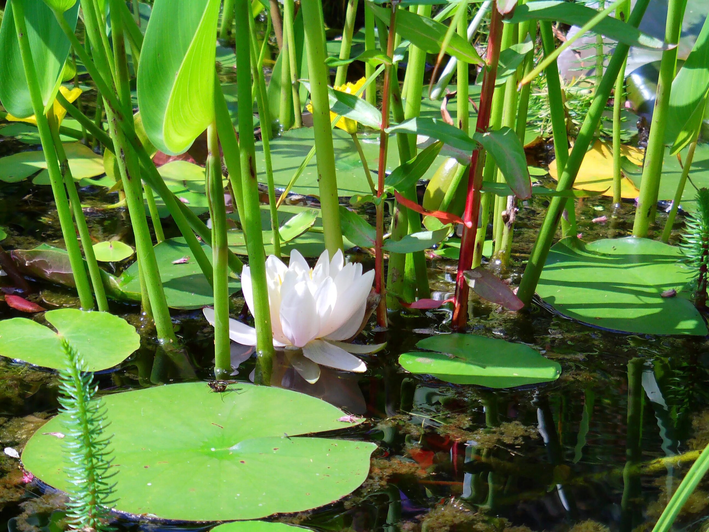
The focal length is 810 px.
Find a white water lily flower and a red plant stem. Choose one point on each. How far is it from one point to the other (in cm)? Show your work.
White water lily flower: at (311, 308), depth ~ 57.8 cm
Red plant stem: at (476, 171), depth ~ 59.5 cm
Offset across the image ~ 15.6 cm
Depth offset = 59.5 - 57.8 = 1.7 cm
Total distance = sqrt(offset across the image**2 + depth offset**2) = sqrt(15.6**2 + 1.7**2) = 15.7 cm
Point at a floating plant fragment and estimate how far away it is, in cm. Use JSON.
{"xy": [218, 453], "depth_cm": 48.9}
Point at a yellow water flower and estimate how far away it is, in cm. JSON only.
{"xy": [57, 106], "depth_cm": 79.8}
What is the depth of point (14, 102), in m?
0.573
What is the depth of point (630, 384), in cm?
58.8
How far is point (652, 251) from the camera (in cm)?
74.2
